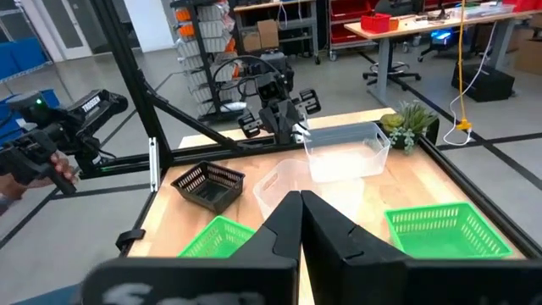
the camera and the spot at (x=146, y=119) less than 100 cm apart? Yes
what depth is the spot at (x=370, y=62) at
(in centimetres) 389.5 cm
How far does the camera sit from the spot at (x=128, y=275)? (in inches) 1.4 in
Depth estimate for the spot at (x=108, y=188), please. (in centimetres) 221.4 cm
